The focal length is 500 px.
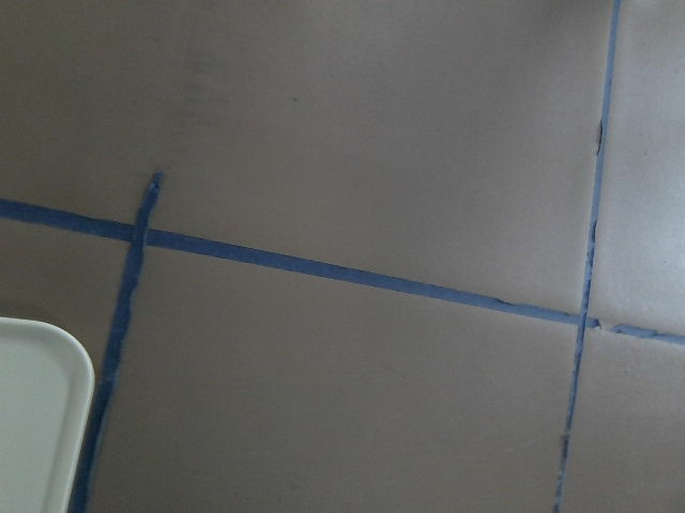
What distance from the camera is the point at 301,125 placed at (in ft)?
1.107

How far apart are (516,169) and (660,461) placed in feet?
1.216

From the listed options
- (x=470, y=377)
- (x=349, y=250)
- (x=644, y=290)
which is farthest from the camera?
(x=644, y=290)

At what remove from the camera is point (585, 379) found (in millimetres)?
477

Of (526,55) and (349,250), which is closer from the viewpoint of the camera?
(349,250)

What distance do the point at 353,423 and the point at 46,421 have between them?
192 mm

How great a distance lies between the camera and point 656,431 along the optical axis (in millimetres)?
533

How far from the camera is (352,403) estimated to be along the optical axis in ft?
1.165

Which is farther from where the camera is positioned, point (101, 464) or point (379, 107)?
point (379, 107)

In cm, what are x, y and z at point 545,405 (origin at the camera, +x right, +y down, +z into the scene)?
(18.3, 13.2, 44.9)

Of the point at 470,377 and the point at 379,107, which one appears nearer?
the point at 379,107

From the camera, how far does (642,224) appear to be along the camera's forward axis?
0.521 meters

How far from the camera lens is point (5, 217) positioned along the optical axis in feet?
0.846

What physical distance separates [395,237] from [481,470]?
0.210 m

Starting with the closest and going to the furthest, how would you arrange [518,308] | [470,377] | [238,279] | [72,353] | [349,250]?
[72,353] → [238,279] → [349,250] → [470,377] → [518,308]

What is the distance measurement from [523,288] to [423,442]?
0.161 metres

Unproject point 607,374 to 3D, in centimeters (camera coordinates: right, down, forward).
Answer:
(26.2, 11.4, 49.2)

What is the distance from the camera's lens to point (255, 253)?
32.2 cm

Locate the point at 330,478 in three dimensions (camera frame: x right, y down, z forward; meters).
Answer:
(-0.009, 0.153, 0.347)

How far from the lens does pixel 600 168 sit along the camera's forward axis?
19.23 inches

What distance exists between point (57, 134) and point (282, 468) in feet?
0.802

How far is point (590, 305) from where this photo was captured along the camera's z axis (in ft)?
1.574

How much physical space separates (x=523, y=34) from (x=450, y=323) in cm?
26.4
